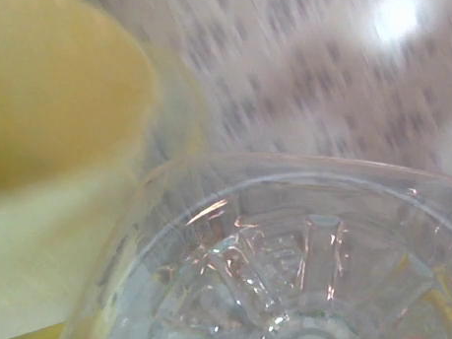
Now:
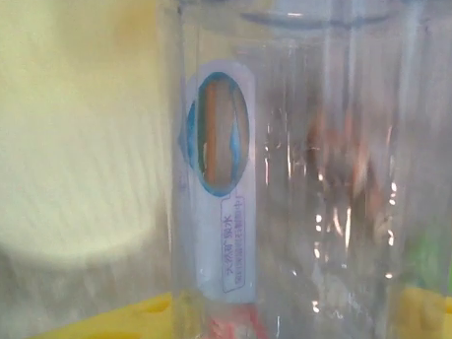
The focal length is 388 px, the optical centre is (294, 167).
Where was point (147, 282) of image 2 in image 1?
out of view
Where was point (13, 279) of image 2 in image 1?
out of view
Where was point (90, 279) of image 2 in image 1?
out of view
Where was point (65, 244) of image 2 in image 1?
out of view
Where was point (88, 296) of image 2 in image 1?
out of view
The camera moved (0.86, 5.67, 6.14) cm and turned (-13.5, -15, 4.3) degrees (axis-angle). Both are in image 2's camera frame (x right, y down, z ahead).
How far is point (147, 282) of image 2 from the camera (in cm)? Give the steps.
Same point in image 1: out of view, so can't triangulate
Depth: about 36.1 cm
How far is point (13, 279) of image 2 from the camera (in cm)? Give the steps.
Same point in image 1: out of view, so can't triangulate
Depth: about 34.0 cm
